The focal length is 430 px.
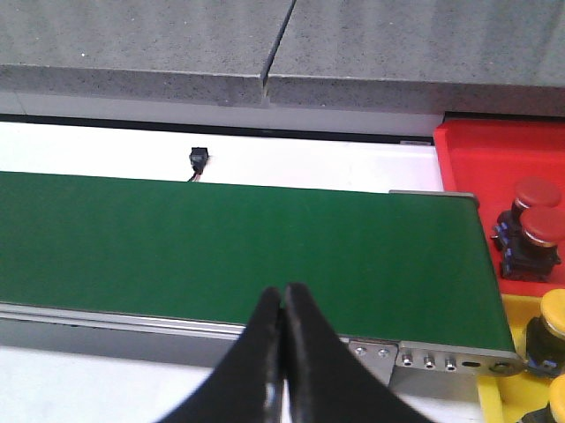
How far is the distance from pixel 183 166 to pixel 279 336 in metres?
0.49

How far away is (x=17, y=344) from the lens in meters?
0.38

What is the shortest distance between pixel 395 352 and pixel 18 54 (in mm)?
602

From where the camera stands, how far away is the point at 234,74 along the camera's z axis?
525 mm

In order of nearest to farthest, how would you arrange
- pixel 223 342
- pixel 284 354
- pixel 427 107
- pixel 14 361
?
1. pixel 284 354
2. pixel 223 342
3. pixel 14 361
4. pixel 427 107

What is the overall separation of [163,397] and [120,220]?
154 millimetres

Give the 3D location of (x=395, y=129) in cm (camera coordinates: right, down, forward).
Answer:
(14.9, -9.3, 56.3)

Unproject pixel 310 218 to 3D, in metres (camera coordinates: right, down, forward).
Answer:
(0.027, 0.016, 0.381)

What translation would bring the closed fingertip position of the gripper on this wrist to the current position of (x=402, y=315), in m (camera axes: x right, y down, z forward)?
(0.083, 0.049, 0.192)

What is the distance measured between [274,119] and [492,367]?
0.39 metres

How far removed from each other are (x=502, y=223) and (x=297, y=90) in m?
0.27

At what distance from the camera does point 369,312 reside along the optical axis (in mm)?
313

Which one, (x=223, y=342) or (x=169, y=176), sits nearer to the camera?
(x=223, y=342)

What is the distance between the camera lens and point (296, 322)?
3.57 inches

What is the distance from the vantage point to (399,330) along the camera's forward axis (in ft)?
0.99

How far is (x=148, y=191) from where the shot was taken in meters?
0.42

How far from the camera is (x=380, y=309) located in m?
0.31

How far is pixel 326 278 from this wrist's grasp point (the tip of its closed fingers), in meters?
0.22

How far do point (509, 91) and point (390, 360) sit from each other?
13.58 inches

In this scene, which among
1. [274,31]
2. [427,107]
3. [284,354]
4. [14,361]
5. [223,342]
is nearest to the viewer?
[284,354]

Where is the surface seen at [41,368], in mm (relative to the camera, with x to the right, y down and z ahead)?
(-202, 142, 371)

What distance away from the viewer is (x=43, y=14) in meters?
0.69

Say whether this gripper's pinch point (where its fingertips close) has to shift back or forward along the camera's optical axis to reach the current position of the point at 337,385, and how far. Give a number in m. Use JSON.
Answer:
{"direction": "back", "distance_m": 0.047}

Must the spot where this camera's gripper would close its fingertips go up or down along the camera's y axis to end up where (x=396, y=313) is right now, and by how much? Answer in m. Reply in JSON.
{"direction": "down", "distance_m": 0.048}

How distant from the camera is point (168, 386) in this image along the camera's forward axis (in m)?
0.35

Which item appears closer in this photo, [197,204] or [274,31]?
[197,204]

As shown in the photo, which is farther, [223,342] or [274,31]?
[274,31]
